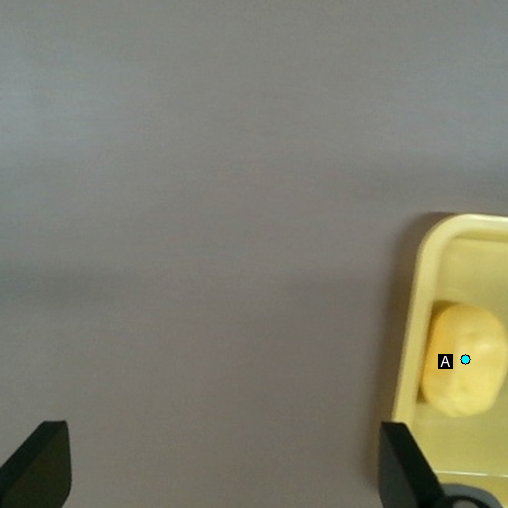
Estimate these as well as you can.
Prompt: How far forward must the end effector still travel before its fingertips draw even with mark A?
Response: 23.5 cm

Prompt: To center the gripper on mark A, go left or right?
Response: right

